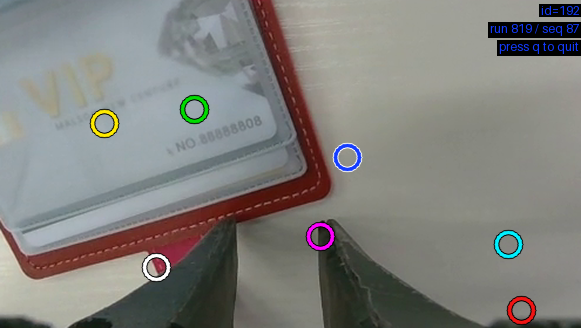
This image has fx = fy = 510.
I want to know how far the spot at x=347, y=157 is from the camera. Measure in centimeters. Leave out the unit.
14.5
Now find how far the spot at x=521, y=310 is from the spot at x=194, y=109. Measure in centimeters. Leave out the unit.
11.6
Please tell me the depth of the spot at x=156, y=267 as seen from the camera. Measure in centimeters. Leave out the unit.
16.1
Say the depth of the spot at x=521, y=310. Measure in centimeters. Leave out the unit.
15.7
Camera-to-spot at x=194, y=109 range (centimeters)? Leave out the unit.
13.5
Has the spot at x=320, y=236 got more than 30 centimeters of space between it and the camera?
no
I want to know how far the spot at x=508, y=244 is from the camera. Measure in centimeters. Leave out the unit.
15.0
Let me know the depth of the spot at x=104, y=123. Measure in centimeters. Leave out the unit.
13.8
